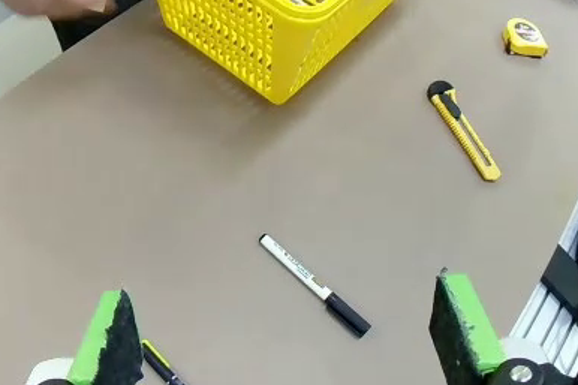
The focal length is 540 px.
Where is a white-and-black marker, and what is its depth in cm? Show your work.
Position in the image: (339, 309)
Endpoints: (260, 238), (365, 331)
Size in the image = sqrt((365 - 260)^2 + (331 - 238)^2) = 140 px
Physical size: about 13.6 cm
Depth = focal length * physical size / size in the image = 540 * 13.6 / 140 = 52.5 cm
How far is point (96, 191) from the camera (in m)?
0.535
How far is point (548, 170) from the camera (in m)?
0.609
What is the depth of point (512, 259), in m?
0.539
